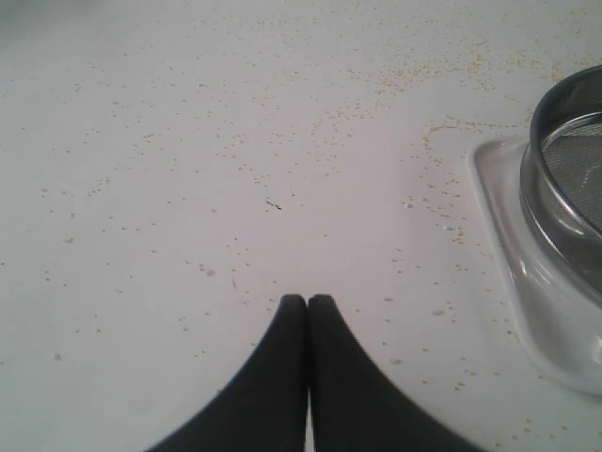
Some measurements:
### Could you work out how far sideways the hand has to go to line up with the sieve? A rough figure will do.
From here, 0.18 meters right.

### How far is the sieve from me, looking through this camera? A rough figure will do.
Looks like 0.33 meters.

